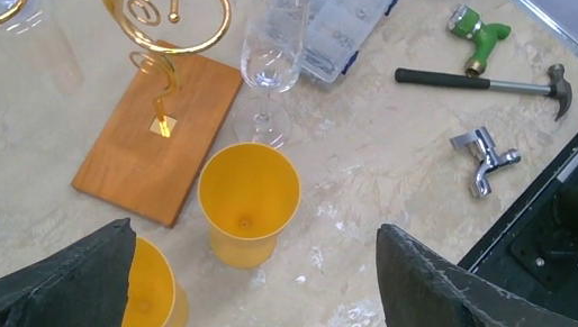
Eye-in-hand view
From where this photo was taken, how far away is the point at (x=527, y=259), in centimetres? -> 57.2cm
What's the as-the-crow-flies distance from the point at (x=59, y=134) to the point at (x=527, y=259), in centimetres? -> 57.2cm
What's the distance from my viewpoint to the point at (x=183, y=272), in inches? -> 20.6in
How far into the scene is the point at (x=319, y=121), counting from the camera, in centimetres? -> 61.1cm
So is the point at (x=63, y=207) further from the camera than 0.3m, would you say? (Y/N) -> Y
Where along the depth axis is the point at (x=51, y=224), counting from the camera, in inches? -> 20.7in
